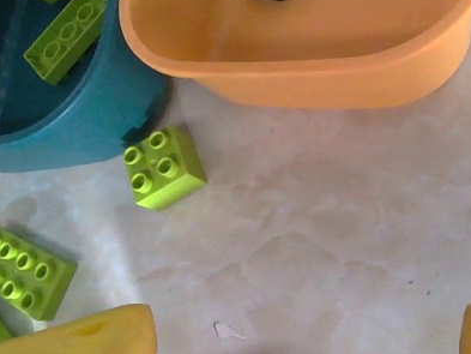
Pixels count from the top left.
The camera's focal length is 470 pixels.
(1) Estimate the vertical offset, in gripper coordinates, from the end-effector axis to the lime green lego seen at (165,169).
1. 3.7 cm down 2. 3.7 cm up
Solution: 1
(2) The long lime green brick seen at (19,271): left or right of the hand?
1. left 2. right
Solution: 1
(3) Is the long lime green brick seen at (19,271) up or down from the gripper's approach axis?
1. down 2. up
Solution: 1
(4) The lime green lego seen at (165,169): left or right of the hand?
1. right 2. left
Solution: 2
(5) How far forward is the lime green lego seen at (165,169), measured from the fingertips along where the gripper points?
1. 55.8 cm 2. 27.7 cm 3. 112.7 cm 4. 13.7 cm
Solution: 4
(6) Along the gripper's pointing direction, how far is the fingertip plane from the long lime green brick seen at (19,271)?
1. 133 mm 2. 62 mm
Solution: 1
